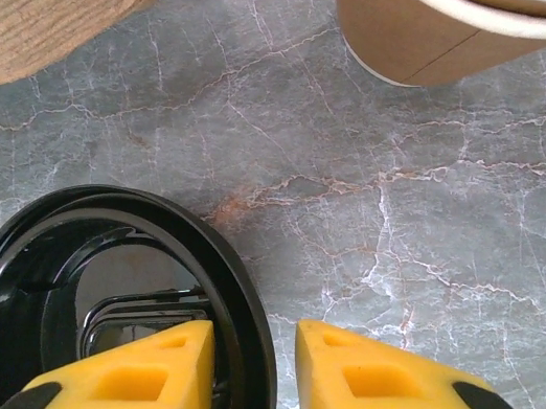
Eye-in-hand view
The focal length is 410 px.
Q: Which is nearer to us in this shot, the top round black plastic lid located at [71, 280] or the point at [107, 32]?
A: Closer: the top round black plastic lid located at [71, 280]
Q: How long would a straight line from the point at [107, 32] to the point at [53, 74] be in centimetres?
A: approx 3 centimetres
Q: Can you estimate how far the point at [182, 240] is from the top round black plastic lid located at [71, 280] in centimetres?
A: Looks like 5 centimetres.
